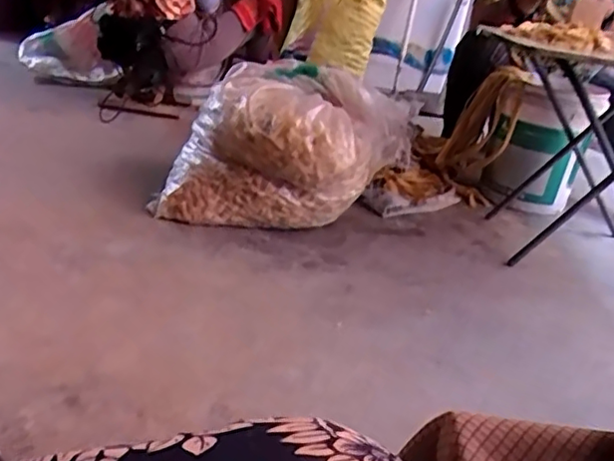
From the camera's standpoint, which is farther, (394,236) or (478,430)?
(394,236)

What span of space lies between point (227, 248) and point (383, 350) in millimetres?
455

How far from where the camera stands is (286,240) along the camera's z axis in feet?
4.70

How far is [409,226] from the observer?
1.61 meters

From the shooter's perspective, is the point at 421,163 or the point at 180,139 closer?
the point at 421,163

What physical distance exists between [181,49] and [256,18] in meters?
0.38

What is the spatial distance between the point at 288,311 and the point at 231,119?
0.52 m

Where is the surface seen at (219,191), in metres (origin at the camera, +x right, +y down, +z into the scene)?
(-0.202, -0.091, 1.428)

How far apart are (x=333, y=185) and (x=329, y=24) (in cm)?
150.5

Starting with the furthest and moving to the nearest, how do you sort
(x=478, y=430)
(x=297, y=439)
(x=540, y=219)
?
(x=540, y=219), (x=478, y=430), (x=297, y=439)

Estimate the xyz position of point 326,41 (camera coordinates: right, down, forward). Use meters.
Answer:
(0.083, -0.811, 2.647)

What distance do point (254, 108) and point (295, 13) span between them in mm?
1441

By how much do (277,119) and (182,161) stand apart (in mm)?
298

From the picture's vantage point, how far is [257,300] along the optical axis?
3.742ft

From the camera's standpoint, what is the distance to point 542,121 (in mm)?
1628

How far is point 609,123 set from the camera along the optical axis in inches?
55.73

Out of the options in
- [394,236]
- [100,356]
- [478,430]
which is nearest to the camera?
[478,430]

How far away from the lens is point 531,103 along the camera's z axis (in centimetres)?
166.5

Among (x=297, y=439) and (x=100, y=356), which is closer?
(x=297, y=439)

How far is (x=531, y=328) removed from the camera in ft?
3.80

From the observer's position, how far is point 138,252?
1.33m

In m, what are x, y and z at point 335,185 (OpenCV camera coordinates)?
(0.065, -0.103, 1.406)

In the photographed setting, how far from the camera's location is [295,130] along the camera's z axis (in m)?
1.32
